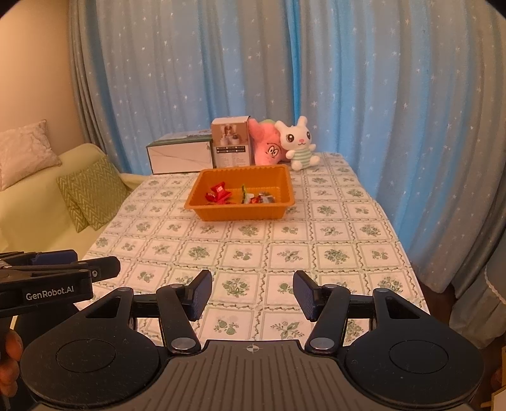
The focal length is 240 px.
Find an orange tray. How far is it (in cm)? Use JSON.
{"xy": [271, 179], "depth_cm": 71.5}
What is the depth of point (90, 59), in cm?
102.9
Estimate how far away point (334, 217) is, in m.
0.59
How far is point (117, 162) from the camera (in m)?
1.50
